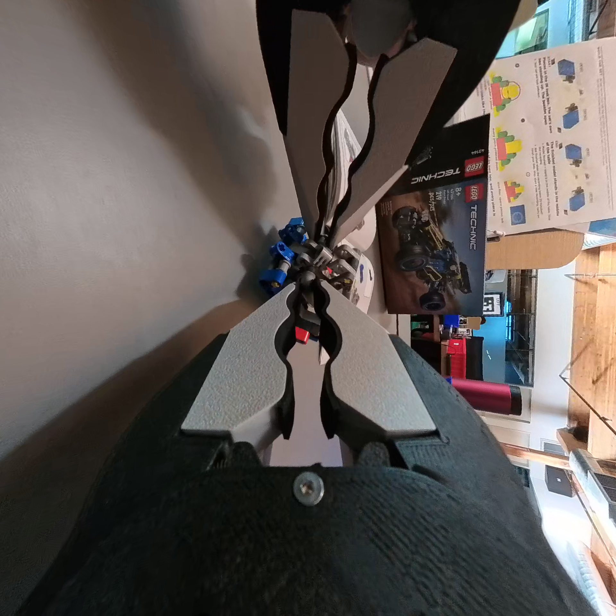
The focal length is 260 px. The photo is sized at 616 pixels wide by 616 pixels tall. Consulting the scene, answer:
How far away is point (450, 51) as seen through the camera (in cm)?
9.6

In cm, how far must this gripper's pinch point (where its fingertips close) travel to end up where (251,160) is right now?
8.5

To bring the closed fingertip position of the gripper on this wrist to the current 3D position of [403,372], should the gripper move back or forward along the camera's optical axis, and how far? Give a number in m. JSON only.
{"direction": "back", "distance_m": 0.073}

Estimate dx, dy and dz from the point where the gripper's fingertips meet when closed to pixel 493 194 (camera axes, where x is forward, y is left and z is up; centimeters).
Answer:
(28.1, -31.2, 17.6)

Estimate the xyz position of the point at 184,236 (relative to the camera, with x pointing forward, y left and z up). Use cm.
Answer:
(12.2, 5.8, 3.4)

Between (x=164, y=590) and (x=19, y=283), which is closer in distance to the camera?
(x=164, y=590)

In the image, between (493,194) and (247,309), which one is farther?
(493,194)

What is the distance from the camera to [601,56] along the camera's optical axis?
41.2 cm

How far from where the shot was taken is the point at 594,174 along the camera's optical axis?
1.395ft

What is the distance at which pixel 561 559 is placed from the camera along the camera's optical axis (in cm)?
494.3

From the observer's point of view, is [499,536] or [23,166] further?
[23,166]

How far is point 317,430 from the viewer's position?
23.9cm

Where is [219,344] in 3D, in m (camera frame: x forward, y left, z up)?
(0.089, 0.031, -0.013)

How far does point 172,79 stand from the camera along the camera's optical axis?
0.116 meters

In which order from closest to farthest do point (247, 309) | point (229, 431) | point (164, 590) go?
point (164, 590)
point (229, 431)
point (247, 309)

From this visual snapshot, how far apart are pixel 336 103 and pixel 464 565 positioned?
0.149 m

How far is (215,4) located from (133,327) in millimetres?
171

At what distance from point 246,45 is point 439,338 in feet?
5.775

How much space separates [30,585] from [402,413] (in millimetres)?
123

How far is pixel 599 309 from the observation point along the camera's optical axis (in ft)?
15.865

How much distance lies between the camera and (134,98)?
0.337ft

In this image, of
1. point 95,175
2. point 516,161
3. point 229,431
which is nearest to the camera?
point 229,431

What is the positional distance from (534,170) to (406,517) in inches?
23.06

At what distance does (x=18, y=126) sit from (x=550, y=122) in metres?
0.641

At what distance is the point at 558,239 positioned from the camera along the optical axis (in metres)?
0.436

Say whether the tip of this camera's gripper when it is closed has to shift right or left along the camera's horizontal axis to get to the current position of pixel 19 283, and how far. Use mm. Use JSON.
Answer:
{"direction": "left", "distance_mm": 85}

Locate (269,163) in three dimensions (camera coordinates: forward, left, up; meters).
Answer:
(0.176, 0.026, 0.099)
